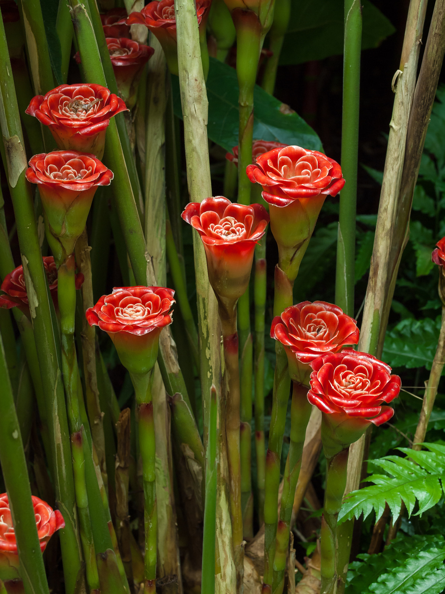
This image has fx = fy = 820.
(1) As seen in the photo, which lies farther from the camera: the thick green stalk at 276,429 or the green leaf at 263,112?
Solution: the green leaf
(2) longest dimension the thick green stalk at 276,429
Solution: ~29.6 cm
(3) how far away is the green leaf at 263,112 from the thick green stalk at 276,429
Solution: ~44.3 cm
